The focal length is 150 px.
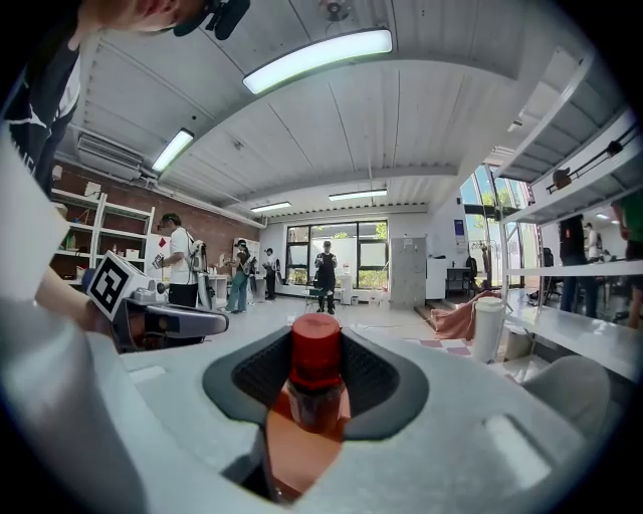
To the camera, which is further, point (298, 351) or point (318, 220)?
point (318, 220)

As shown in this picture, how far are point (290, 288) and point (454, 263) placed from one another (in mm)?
5085

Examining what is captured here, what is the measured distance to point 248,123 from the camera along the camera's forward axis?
1584mm

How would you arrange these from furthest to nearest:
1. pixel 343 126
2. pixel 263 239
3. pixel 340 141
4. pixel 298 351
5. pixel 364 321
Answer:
pixel 263 239
pixel 364 321
pixel 340 141
pixel 343 126
pixel 298 351

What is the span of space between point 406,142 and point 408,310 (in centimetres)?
352.7

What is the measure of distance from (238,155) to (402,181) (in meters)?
3.321

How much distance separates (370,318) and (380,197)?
3.053 meters

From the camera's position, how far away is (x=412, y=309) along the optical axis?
3.304 meters

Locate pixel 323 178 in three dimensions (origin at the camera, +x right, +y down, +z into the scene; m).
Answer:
(0.087, -1.553, 2.931)

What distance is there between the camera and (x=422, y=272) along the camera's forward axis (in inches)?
134.74

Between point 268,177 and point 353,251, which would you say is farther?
point 353,251

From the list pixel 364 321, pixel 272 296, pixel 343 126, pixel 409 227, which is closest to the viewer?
pixel 343 126

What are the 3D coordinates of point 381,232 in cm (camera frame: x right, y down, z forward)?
(193.0, -65.7, 446.8)

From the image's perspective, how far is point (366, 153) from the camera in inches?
86.48

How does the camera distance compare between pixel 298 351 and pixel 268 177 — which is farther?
pixel 268 177

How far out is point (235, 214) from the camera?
4.168 m

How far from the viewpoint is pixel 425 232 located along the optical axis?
12.497 ft

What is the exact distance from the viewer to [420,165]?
7.510 ft

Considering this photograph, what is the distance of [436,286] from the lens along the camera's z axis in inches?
126.83

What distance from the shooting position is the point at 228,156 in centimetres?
217.4

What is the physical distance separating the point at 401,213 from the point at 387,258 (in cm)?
142.5

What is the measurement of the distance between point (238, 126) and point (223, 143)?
1.515ft

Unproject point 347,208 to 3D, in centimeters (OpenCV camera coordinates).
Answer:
(89.2, -143.0, 462.7)
